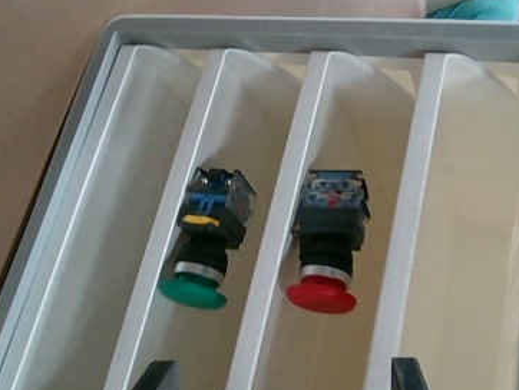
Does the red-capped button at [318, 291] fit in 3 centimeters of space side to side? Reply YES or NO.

YES

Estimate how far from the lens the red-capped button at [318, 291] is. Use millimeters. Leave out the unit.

287

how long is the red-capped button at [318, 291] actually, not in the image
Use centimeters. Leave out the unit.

3.4

